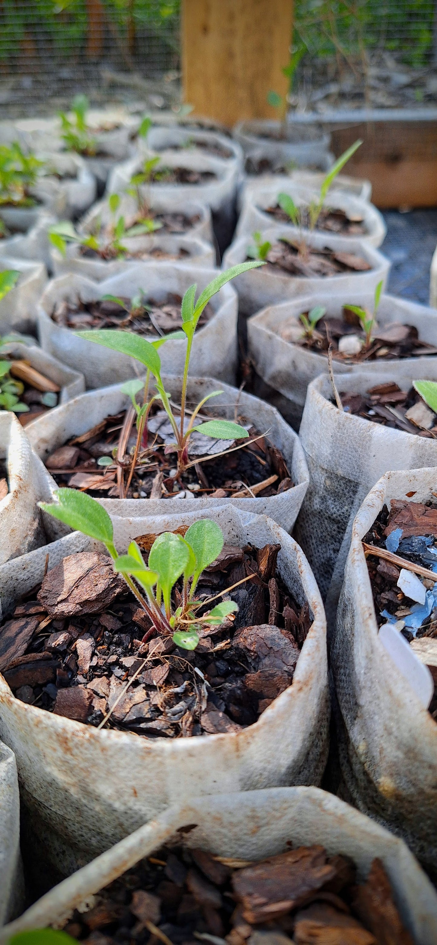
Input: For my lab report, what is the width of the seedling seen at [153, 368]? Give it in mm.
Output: About 91 millimetres across.
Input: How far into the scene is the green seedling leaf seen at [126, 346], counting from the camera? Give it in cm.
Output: 38.5 centimetres.
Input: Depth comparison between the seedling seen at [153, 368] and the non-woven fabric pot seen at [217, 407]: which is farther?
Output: The non-woven fabric pot, it's more distant.
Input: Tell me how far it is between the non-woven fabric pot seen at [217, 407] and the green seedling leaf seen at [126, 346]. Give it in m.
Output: Somewhere around 0.116 metres.
